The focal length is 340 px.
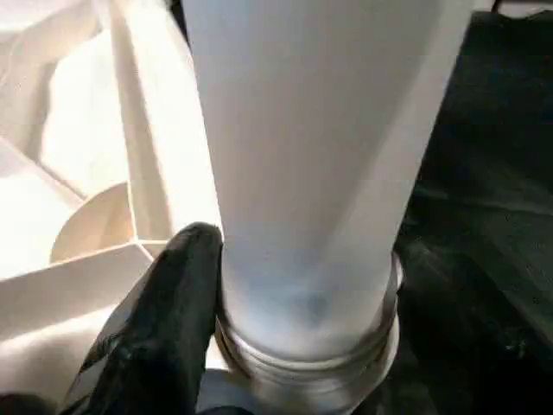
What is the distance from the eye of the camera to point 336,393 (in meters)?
0.084

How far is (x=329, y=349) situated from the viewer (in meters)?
0.080

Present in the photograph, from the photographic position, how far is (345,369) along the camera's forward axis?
0.274 feet

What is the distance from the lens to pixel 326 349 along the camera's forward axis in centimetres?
8.0

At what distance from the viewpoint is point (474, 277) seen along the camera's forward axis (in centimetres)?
6.8

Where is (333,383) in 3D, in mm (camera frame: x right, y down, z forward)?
(15, 43, 84)

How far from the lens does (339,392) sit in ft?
0.277

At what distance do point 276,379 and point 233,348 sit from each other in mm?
13

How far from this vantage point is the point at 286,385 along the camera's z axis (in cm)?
8.4

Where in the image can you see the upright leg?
[320, 155]

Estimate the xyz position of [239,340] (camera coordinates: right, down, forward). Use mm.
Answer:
(-9, 32, 84)

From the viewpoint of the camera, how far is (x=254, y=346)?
0.270 feet

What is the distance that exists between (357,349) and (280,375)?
0.065ft
